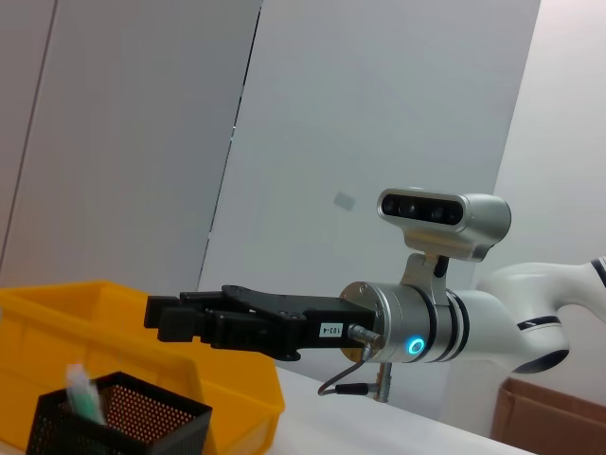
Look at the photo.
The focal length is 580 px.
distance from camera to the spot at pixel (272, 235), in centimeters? around 89.8 cm
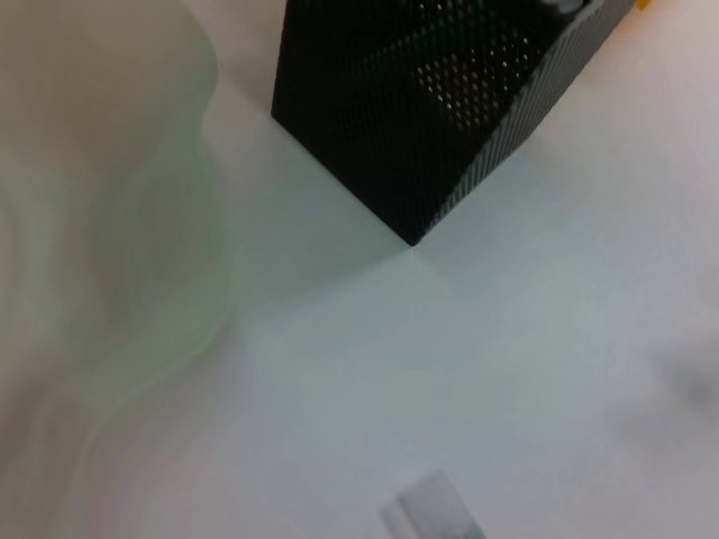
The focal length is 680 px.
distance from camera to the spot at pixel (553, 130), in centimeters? around 28.1 cm
